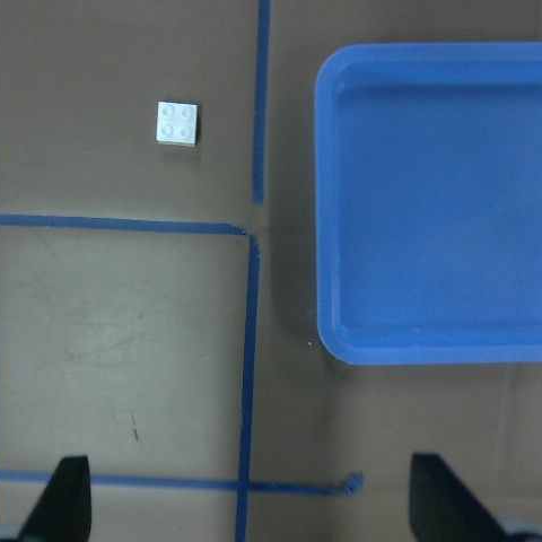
To aim at the tray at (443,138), must I shift up or down in what my camera sees? -> up
Tell me the sideways offset of the tray relative to the end effector. (in cm) -> right by 18.6
Ignoring left-right and up-down, how far ahead of the fingers along the gripper's axis is the tray? (in cm) Just the number. -> 31.4
